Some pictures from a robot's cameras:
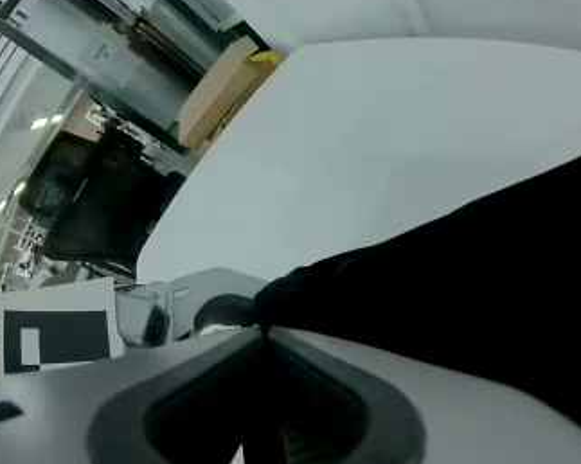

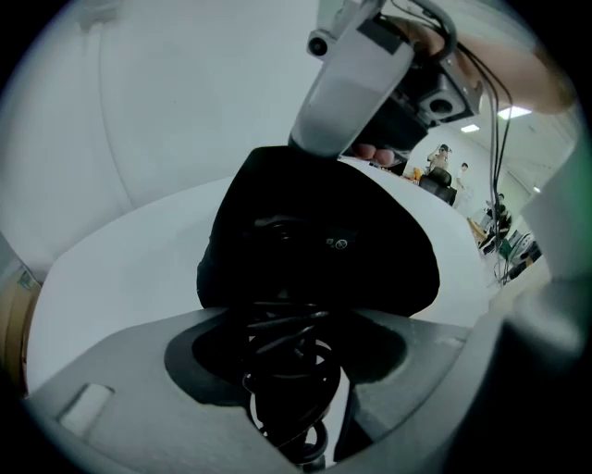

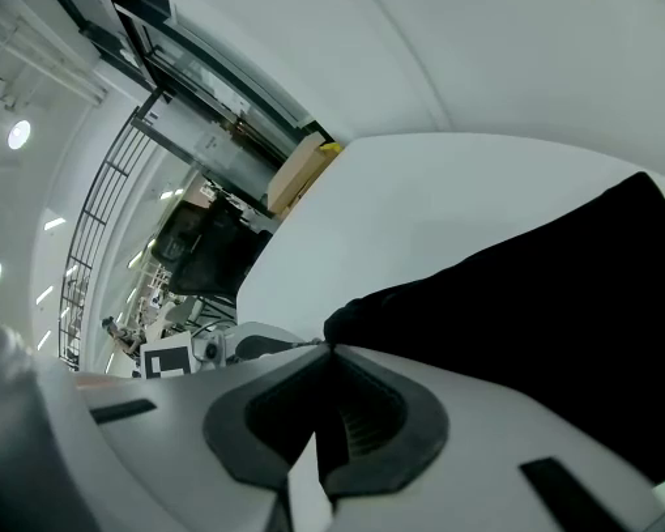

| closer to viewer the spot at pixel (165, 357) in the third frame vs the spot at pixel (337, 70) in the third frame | spot at pixel (165, 357) in the third frame |
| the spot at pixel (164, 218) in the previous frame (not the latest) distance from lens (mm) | 202 |
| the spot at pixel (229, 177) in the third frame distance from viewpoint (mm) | 2542 |
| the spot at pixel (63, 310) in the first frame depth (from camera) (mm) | 108 |
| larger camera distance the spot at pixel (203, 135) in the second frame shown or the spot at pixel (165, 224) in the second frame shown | spot at pixel (203, 135) in the second frame shown |
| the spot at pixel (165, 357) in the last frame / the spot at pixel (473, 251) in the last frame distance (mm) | 362 |
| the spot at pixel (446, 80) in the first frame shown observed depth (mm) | 244 |
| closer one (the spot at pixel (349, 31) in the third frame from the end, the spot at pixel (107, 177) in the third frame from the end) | spot at pixel (349, 31) in the third frame from the end |
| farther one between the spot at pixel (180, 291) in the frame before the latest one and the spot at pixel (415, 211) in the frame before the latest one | spot at pixel (415, 211) in the frame before the latest one |
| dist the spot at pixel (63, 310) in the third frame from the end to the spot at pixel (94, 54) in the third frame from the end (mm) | 3191 |
